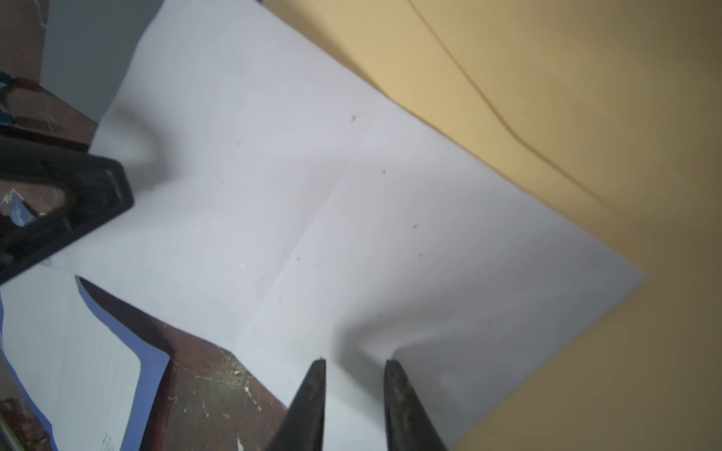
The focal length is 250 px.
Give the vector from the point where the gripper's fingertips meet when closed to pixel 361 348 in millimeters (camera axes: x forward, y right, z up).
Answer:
(4, 2, 6)

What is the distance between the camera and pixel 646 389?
0.225 ft

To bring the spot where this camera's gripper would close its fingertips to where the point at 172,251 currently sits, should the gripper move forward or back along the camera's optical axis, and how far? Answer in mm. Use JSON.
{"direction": "forward", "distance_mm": 33}

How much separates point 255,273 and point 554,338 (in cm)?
10.9

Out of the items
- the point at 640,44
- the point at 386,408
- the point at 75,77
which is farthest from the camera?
the point at 75,77

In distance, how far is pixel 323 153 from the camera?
0.093 m

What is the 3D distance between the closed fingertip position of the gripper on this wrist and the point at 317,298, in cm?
2.9

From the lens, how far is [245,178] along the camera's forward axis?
0.339ft

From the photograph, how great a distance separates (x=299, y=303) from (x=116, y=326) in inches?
5.29

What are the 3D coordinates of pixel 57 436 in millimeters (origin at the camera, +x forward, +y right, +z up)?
(211, -248, -163)

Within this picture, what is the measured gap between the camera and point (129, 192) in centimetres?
8.1

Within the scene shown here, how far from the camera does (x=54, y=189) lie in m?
0.069

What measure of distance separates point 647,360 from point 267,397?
5.49 inches

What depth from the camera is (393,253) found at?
9.0 cm

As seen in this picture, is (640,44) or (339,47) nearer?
(640,44)

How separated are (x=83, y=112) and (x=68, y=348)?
0.164 metres

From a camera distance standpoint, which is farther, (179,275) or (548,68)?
(179,275)

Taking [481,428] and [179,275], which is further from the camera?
[179,275]

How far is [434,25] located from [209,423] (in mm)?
203

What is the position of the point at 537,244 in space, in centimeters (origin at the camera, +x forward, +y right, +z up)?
(7.6, 5.5, -0.5)

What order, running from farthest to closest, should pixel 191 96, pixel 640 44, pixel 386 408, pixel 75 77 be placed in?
pixel 75 77
pixel 191 96
pixel 386 408
pixel 640 44

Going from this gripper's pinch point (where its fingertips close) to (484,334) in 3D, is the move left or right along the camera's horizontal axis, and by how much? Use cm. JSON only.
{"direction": "right", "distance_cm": 4.3}

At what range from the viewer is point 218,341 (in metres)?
0.131

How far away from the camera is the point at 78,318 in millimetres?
178

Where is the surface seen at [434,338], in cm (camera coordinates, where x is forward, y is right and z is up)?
(8.9, 2.8, -3.7)

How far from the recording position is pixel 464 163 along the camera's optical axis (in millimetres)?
82

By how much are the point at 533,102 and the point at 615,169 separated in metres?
0.027
